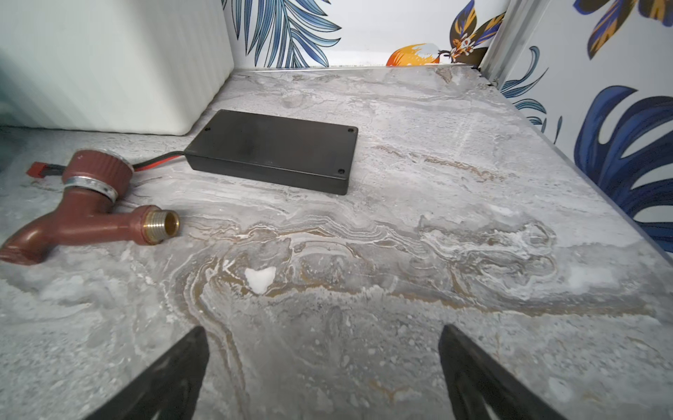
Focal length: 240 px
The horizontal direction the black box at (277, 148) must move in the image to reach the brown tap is left.
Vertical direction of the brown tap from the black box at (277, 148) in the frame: down
